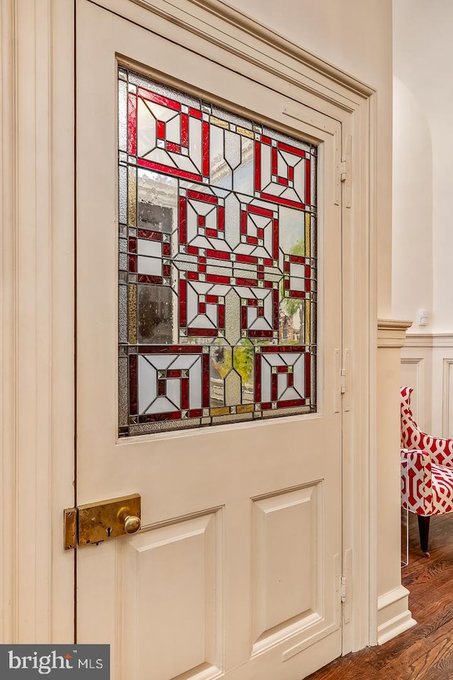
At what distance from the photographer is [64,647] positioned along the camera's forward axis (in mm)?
1062

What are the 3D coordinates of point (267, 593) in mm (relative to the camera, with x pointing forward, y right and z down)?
(1447, 129, 801)

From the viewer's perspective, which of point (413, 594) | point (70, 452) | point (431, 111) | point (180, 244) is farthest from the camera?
point (431, 111)

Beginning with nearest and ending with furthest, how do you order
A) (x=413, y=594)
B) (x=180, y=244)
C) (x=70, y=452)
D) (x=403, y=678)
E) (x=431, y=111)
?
(x=70, y=452)
(x=180, y=244)
(x=403, y=678)
(x=413, y=594)
(x=431, y=111)

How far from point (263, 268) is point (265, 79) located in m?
0.59

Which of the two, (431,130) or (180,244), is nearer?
(180,244)

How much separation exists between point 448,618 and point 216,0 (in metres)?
2.39

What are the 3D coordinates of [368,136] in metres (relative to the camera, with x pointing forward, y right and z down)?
(1.72, 0.54, -0.77)

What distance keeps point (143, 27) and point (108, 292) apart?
68cm

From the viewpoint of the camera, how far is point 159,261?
1.23 m

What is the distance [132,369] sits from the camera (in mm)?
1188

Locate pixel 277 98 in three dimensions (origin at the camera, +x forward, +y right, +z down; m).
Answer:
(1.46, 0.16, -0.77)

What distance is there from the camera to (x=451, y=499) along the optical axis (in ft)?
8.45

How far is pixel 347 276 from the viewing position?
1668 mm

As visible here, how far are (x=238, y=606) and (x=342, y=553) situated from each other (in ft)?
1.57

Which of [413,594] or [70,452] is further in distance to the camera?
[413,594]

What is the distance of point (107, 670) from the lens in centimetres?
111

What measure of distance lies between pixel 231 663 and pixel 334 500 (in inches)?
23.7

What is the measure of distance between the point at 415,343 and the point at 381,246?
7.05 feet

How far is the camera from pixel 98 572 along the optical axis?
3.64 ft

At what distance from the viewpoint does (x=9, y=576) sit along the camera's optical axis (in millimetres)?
988

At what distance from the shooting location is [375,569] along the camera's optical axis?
1716mm

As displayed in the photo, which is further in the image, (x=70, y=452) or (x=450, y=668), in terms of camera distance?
(x=450, y=668)
